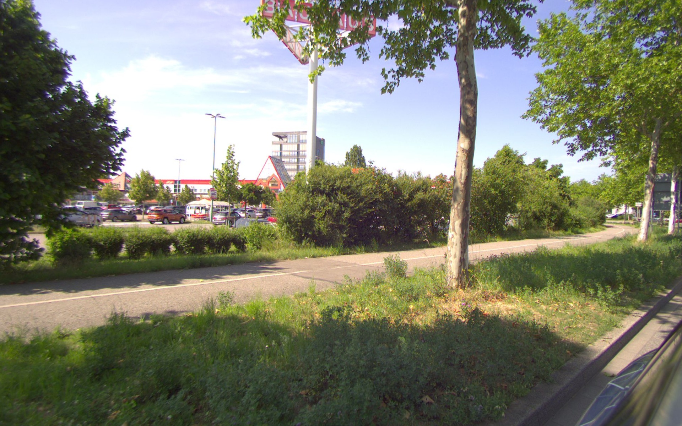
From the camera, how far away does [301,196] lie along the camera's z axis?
39.7 feet

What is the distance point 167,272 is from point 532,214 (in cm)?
3000

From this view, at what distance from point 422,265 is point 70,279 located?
807 centimetres

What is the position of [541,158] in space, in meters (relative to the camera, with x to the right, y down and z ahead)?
(27.45, -6.50, 47.18)

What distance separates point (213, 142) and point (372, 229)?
3266 cm

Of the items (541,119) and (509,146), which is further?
(509,146)

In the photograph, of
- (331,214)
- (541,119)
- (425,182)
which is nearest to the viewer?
(331,214)

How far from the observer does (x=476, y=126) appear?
5395 millimetres

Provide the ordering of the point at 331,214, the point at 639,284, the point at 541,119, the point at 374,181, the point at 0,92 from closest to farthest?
the point at 639,284 → the point at 0,92 → the point at 331,214 → the point at 374,181 → the point at 541,119

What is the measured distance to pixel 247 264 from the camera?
9.30 m

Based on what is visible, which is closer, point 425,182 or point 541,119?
point 425,182

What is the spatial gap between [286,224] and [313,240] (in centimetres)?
108

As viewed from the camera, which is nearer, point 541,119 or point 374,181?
point 374,181

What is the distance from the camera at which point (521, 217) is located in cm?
2676

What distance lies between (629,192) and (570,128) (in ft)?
135

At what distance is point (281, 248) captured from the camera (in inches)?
439

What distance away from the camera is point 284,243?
11.7 m

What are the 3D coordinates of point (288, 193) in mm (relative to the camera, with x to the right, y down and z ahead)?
(-1728, -530, 12771)

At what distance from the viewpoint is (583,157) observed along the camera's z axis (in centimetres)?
1708

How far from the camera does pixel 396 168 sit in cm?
1704

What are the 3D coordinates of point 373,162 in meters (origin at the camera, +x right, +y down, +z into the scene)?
(1.58, -1.90, 14.94)

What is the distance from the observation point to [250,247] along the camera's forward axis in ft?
38.3

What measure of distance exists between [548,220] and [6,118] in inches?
1304
